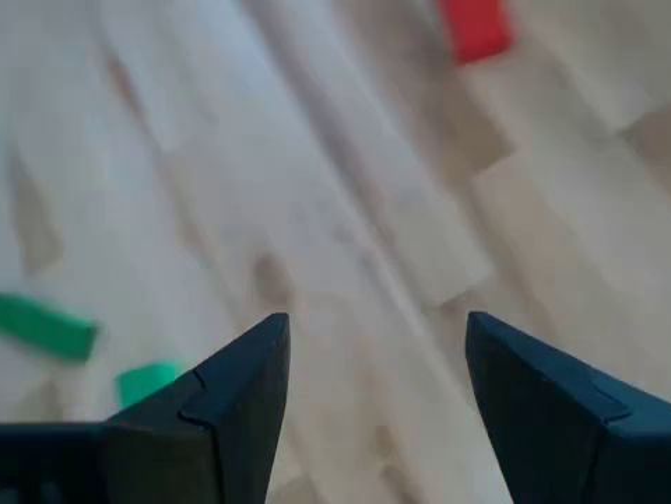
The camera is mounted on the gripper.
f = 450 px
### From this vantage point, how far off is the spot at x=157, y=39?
about 309 mm

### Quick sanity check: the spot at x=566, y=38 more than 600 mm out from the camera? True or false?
false

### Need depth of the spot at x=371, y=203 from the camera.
about 255 mm

